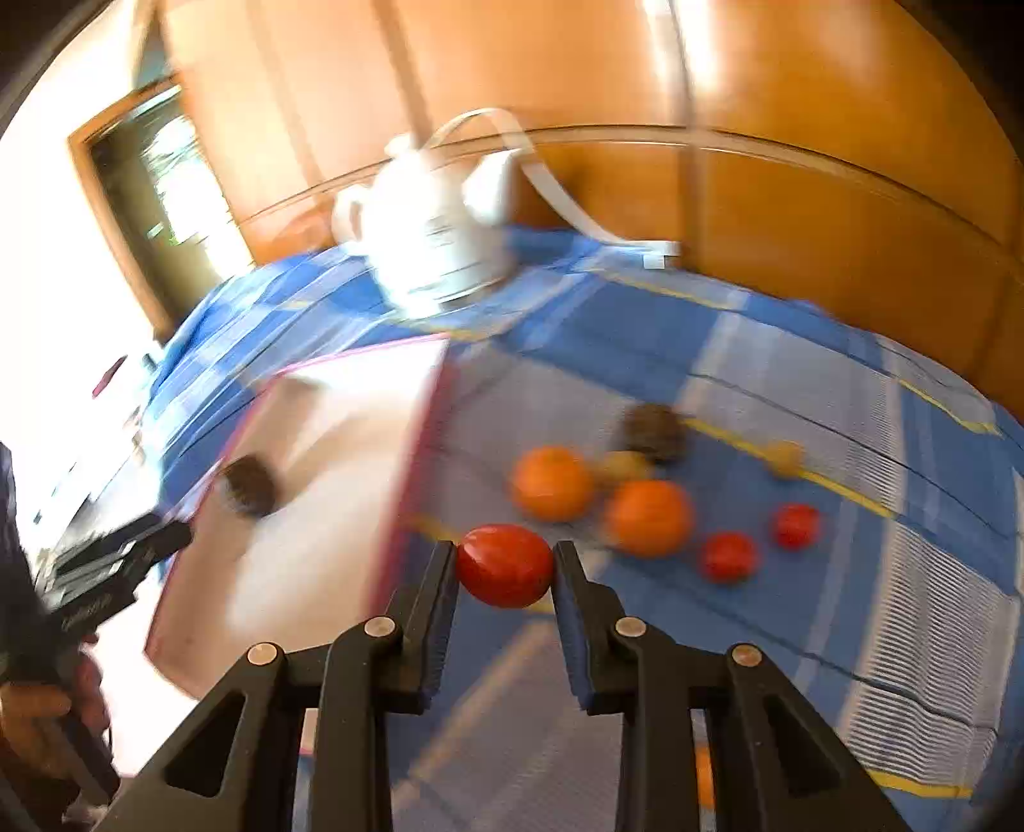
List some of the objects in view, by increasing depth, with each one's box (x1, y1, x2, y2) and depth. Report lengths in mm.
orange fruit: [605, 480, 693, 557], 169 mm
yellow-brown nut: [763, 440, 804, 479], 189 mm
orange fruit: [511, 446, 595, 522], 194 mm
yellow-brown nut: [595, 451, 655, 488], 204 mm
white tray: [146, 336, 448, 698], 293 mm
white electric kettle: [332, 108, 674, 317], 334 mm

